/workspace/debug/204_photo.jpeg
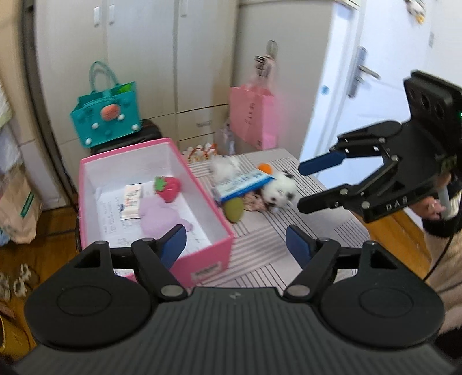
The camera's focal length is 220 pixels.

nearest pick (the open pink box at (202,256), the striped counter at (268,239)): The open pink box
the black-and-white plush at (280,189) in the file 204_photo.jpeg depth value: 42.9 centimeters
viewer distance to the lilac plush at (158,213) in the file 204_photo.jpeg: 37.9 centimeters
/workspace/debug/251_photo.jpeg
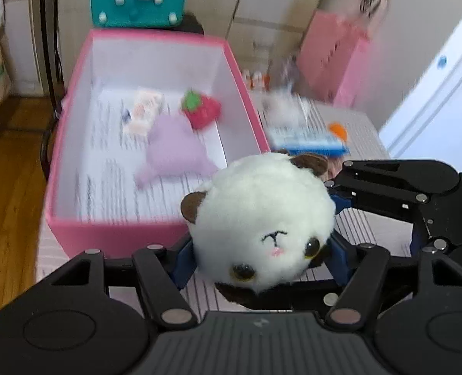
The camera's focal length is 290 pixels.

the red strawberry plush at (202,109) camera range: 39.7 centimeters
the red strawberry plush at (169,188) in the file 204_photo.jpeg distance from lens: 43.9 centimeters
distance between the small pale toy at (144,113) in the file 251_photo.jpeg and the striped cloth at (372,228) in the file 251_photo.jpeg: 37.8 centimeters
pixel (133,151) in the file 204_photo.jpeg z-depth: 42.1 centimeters
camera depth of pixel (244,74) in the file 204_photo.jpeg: 110.3 centimeters
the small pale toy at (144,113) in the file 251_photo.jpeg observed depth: 37.8 centimeters
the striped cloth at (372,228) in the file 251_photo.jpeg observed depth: 40.5 centimeters
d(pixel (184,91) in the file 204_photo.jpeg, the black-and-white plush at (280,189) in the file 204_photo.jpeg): 91.5 centimeters
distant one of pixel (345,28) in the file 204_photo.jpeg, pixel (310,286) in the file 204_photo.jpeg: Pixel (345,28) in the file 204_photo.jpeg
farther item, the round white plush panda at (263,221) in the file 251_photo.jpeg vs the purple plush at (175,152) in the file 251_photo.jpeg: The purple plush
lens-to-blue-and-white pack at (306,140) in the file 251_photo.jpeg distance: 39.5 centimeters
